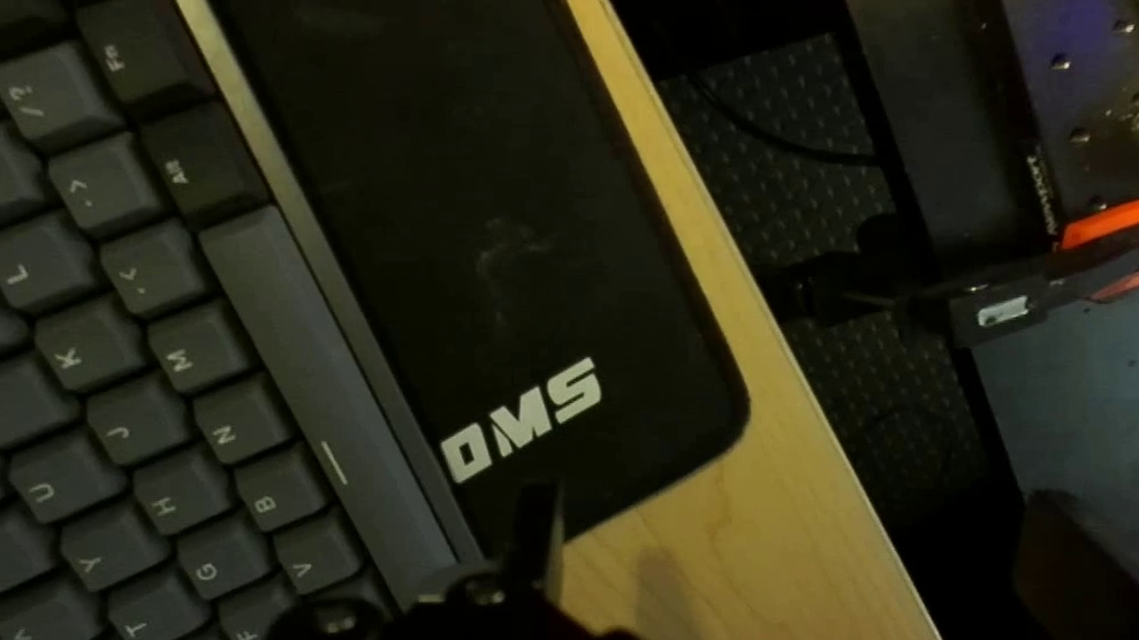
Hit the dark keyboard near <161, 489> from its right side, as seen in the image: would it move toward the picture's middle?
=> No
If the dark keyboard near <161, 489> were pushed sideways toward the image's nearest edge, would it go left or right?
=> Left
